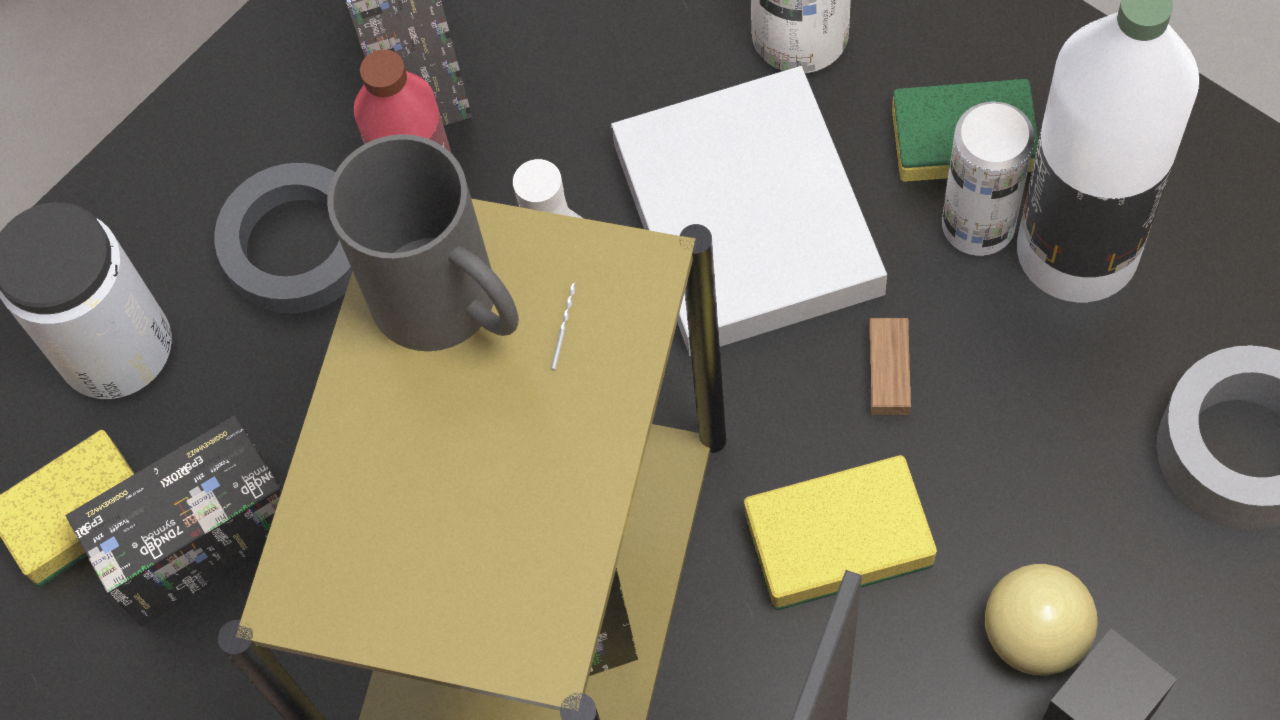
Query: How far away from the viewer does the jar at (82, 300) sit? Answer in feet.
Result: 4.5
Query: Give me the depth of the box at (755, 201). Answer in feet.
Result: 4.9
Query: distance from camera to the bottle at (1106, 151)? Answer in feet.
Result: 4.2
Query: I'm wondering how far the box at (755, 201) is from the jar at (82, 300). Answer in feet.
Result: 1.6
